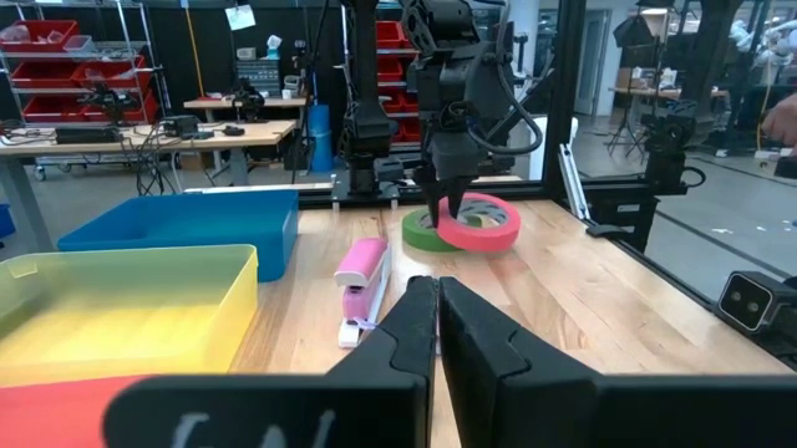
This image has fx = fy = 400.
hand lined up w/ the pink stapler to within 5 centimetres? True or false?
False
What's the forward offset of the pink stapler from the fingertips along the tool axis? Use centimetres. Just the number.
21.6
